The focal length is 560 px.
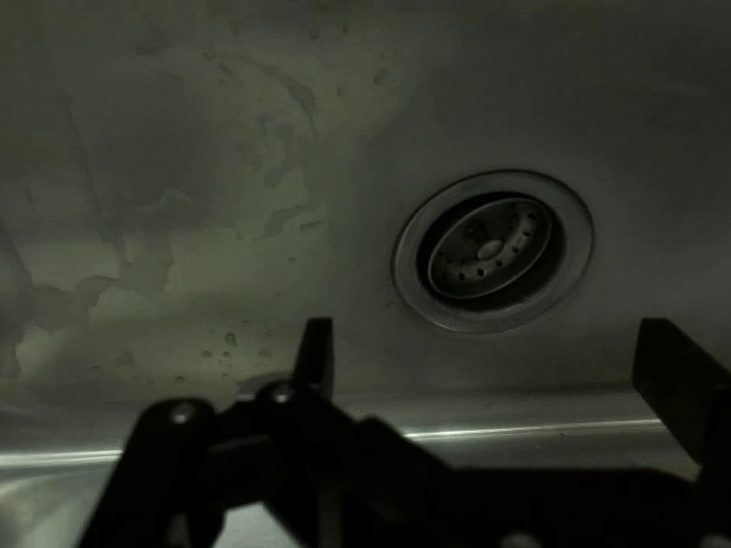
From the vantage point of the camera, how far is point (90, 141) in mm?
256

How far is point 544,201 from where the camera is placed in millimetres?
301

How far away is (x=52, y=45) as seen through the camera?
8.98 inches

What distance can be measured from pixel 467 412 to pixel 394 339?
7.0 cm

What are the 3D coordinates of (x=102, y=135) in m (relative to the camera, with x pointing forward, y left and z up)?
(0.254, 0.118, 0.062)

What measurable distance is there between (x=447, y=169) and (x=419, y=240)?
0.156 ft

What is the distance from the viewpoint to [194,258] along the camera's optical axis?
0.990 ft

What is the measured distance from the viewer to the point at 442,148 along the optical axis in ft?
0.90

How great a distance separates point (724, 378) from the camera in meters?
0.12

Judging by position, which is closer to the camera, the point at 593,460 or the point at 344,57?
the point at 344,57

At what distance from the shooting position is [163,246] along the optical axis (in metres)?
0.29

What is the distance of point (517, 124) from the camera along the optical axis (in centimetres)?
27.0

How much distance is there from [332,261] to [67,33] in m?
0.16

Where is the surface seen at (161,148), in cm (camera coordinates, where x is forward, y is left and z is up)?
(26.1, 9.4, 5.8)

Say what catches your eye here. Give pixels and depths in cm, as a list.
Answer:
- stopper (491,250): 32.8 cm

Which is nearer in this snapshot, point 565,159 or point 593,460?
point 565,159

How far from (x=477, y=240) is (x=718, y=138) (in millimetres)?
130

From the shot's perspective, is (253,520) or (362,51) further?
(253,520)
